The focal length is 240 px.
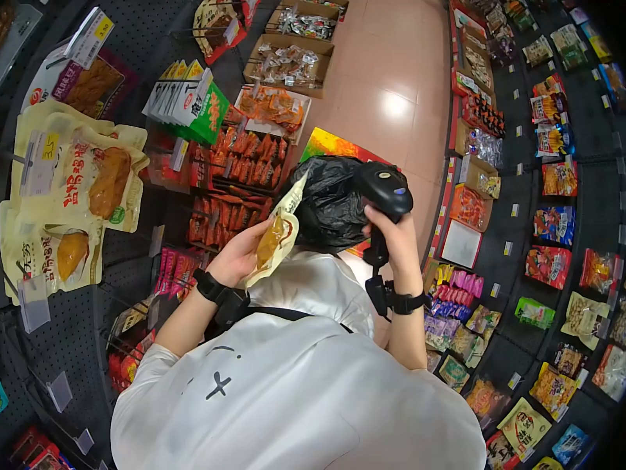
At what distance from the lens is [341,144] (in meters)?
0.673

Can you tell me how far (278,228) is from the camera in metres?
0.329

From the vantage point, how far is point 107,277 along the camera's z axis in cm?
46.1

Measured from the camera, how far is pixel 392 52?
1.241m

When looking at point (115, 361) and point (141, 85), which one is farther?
point (115, 361)

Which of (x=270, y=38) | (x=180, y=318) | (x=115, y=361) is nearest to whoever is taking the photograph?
(x=180, y=318)

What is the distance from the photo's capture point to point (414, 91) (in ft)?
4.416

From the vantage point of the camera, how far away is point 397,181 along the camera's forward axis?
336 mm

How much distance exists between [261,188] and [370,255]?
2.342ft

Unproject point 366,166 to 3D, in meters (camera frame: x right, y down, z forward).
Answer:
(0.078, -0.097, 0.329)

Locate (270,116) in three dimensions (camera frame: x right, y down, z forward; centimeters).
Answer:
(-20.5, -60.0, 110.0)

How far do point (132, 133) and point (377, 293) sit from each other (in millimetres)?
477

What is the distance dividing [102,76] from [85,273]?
0.364 metres

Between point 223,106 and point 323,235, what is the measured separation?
472 millimetres

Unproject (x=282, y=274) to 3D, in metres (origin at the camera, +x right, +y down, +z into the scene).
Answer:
(-0.058, 0.076, 0.458)

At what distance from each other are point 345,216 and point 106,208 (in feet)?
1.905

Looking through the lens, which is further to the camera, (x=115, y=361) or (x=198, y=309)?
(x=115, y=361)

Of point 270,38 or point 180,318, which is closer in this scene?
point 180,318

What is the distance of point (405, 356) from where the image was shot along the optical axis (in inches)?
13.44

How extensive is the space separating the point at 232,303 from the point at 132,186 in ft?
0.830

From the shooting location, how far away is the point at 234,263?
36.8 cm

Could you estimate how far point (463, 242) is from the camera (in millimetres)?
1247

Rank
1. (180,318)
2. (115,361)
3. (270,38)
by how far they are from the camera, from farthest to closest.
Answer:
1. (270,38)
2. (115,361)
3. (180,318)
